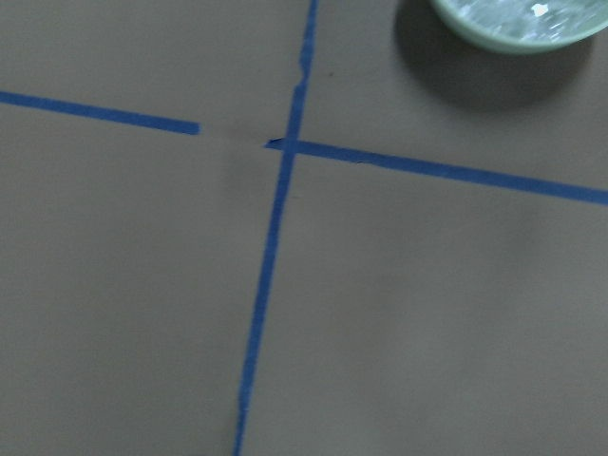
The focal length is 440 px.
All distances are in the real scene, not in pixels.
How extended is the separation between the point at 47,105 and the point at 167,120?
0.106 meters

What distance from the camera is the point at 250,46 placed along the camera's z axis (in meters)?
0.341

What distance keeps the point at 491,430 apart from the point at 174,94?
0.345 m

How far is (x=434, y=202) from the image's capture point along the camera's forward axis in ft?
1.048

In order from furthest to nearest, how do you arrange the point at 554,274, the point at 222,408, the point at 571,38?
the point at 222,408 → the point at 554,274 → the point at 571,38

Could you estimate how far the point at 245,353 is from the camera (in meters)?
0.334

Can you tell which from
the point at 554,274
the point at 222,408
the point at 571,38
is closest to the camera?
the point at 571,38

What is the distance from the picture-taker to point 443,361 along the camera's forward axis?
0.316 metres

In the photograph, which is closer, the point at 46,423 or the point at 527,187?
the point at 527,187

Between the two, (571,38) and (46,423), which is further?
(46,423)

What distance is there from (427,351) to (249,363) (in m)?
0.132

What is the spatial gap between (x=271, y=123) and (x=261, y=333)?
0.529 ft

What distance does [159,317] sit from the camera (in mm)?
344

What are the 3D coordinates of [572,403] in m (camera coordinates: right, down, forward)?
(0.186, 0.123, 0.304)

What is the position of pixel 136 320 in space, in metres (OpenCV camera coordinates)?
(-0.133, 0.074, 0.347)

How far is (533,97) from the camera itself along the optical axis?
1.025ft

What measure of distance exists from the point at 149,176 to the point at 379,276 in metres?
0.196

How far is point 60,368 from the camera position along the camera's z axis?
353 mm

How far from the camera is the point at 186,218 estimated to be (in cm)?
34.4

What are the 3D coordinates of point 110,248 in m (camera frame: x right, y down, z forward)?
(-0.155, 0.017, 0.351)

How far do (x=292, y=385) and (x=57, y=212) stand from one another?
23.4 centimetres

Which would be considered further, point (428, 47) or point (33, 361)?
point (33, 361)

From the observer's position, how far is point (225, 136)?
1.120ft
